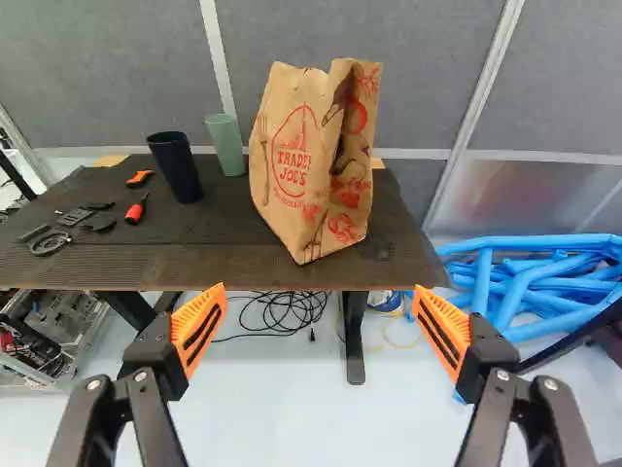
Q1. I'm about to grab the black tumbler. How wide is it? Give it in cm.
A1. 7.8

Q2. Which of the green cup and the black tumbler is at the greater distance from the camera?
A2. green cup

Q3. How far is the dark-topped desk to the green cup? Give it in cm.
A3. 41.0

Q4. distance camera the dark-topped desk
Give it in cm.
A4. 47.1

